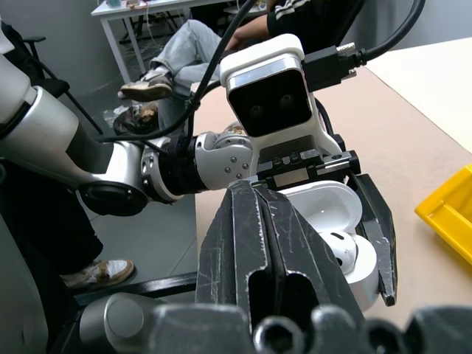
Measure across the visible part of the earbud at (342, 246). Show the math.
True size ≈ 1.4 cm
Edges: (333, 231), (353, 265)
Apparent size = √((353 − 333)² + (265 − 231)²) = 39 px
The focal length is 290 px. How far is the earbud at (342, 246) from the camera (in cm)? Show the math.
Depth = focal length × true size ÷ apparent size = 290 × 1.4 ÷ 39 = 10.4 cm
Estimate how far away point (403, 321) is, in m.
0.244
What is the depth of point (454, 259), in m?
0.277
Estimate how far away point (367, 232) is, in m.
0.137
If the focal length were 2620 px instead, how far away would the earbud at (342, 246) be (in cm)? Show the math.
Depth = focal length × true size ÷ apparent size = 2620 × 1.4 ÷ 39 = 94.1 cm
